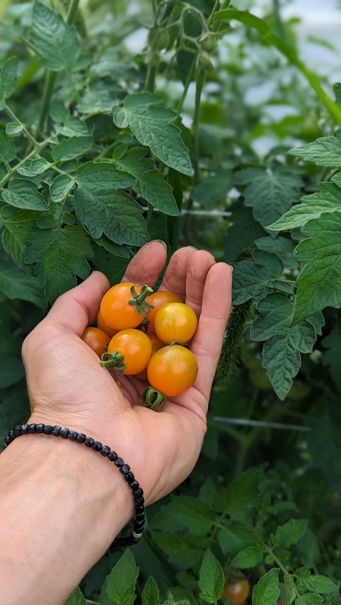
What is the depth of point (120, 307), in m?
0.286
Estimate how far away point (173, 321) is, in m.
0.287
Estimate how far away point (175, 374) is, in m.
0.280
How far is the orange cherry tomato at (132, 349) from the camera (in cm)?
28.1
